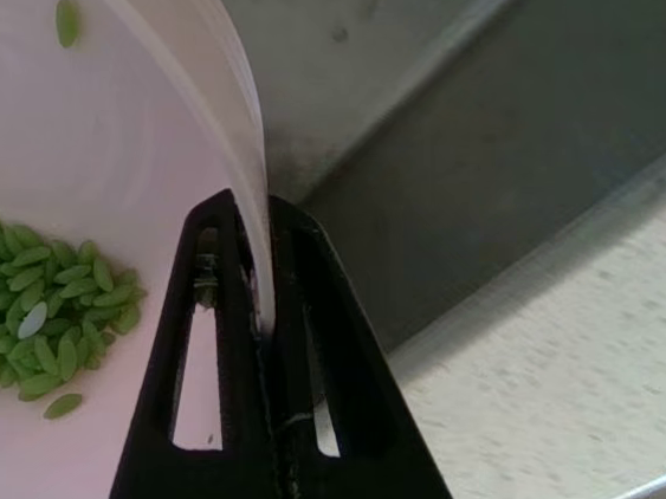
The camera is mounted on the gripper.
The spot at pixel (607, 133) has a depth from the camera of 0.287 m.
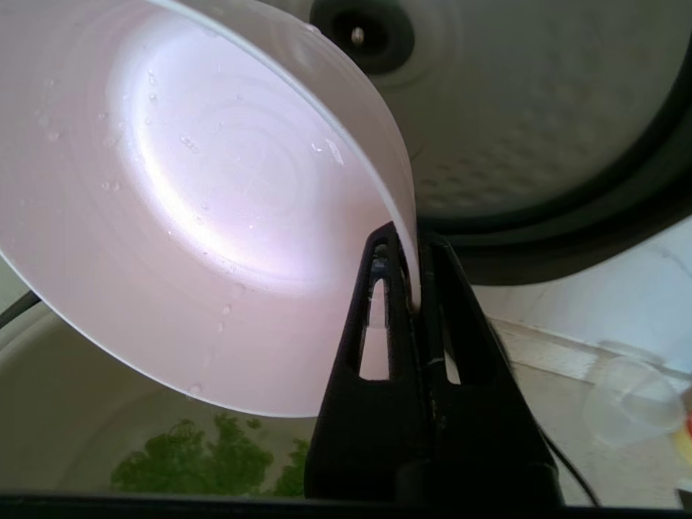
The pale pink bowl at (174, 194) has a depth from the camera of 0.174 m.
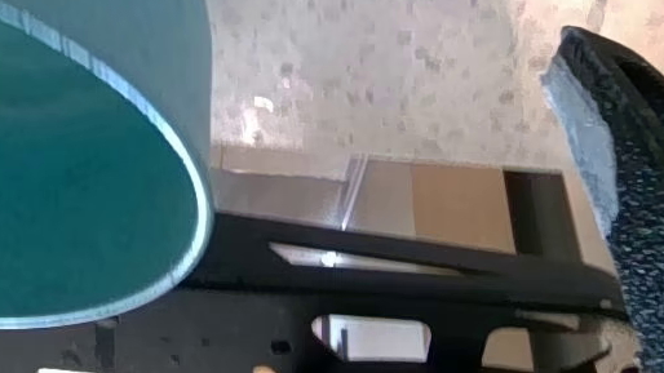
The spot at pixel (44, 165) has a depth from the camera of 0.173 m.
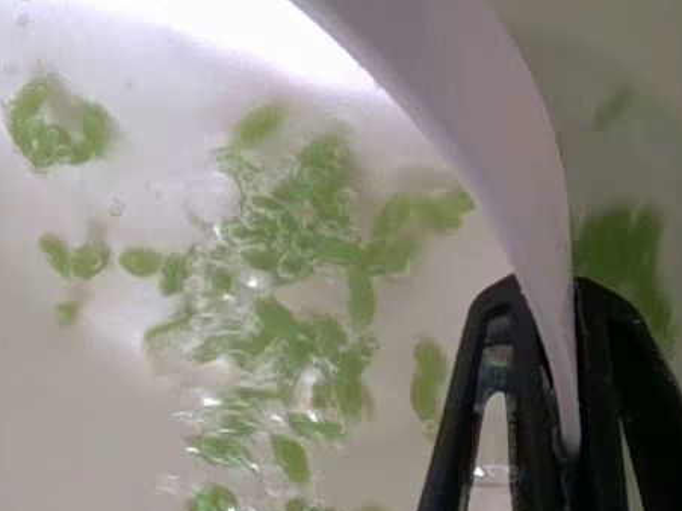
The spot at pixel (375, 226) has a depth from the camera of 0.163 m.
